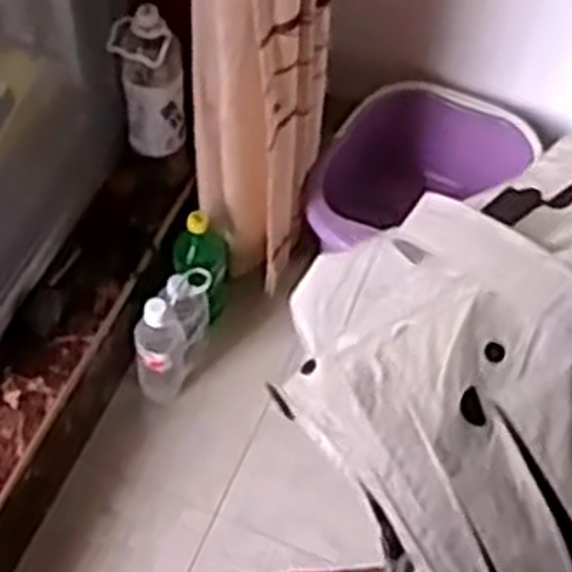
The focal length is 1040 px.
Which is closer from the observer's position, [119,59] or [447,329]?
[447,329]

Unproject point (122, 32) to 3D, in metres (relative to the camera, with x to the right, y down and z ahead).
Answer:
(-0.224, -0.346, 1.428)

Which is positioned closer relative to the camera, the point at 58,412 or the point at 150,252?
the point at 58,412

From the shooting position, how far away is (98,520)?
1.584m

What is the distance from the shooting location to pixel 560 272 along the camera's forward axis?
0.341 m

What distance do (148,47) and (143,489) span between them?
66.3 centimetres

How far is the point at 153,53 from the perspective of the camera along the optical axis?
4.632ft

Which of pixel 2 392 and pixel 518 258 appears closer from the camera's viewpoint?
pixel 518 258

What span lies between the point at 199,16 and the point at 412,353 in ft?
3.518

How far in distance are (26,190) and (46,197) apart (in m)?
0.065

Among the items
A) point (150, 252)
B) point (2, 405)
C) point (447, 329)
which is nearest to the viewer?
point (447, 329)

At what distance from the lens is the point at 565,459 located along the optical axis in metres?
0.323

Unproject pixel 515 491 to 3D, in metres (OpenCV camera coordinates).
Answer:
(0.072, 0.065, 0.335)

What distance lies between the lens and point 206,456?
5.262ft

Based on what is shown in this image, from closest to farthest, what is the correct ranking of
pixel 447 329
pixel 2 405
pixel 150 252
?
1. pixel 447 329
2. pixel 2 405
3. pixel 150 252

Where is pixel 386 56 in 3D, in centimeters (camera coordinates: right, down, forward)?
(16.0, -36.8, 171.1)

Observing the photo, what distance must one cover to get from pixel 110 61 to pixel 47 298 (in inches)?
13.87

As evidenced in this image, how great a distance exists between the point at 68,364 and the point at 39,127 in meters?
0.422

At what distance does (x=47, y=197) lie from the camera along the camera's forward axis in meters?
1.470

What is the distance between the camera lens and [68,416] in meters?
1.462

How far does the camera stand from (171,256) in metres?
1.577

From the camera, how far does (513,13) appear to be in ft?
5.384
